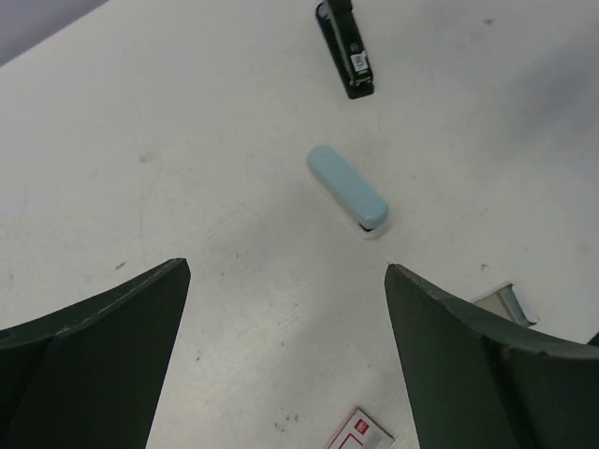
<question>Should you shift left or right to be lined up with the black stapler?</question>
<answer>Right.</answer>
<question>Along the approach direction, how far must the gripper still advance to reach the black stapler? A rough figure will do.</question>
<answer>Approximately 0.31 metres.</answer>
